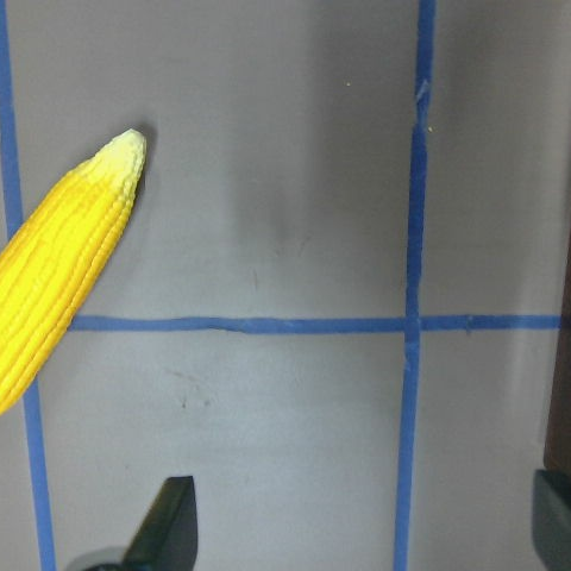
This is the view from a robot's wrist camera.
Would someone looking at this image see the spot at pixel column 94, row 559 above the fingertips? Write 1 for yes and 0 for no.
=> 0
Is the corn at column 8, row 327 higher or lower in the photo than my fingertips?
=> higher
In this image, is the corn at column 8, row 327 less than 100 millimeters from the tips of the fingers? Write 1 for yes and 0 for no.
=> 0
